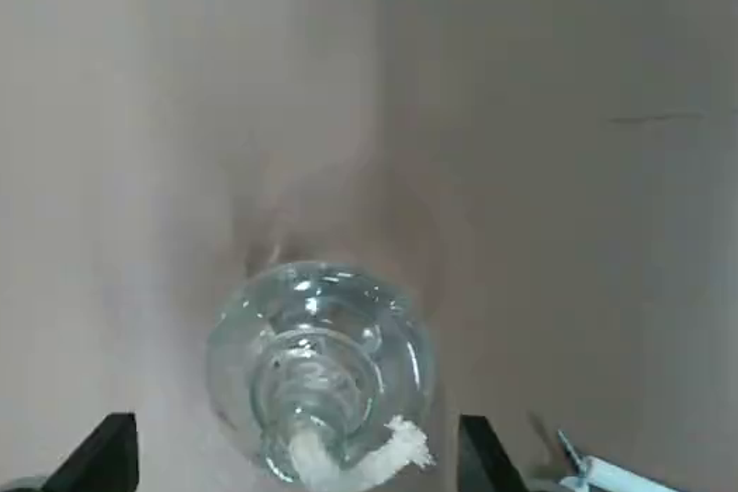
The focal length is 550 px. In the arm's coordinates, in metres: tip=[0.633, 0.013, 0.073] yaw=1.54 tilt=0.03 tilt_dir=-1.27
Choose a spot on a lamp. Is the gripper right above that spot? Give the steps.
Lamp: at (321, 373)
Where the gripper would land: (305, 403)
Offset right in the picture ≈ 0.004 m
Offset up in the picture ≈ 0.004 m
Picture right, in the arm's axes = (cos(yaw), sin(yaw)) = (cos(1.54), sin(1.54)) = (0.031, 1.000)
Picture up, in the arm's axes = (-sin(yaw), cos(yaw)) = (-1.000, 0.031)
Move = offset right · picture right + offset up · picture up = 0.004 · (0.031, 1.000) + 0.004 · (-1.000, 0.031) = (-0.004, 0.004) m
Target = tip + move = (0.633, 0.013) + (-0.004, 0.004) = (0.629, 0.017) m
Distance to move = √((-0.004)² + 0.004²) = 0.006 m
Lined up (within 0.02 m)? 0.006 < 0.02, so yes
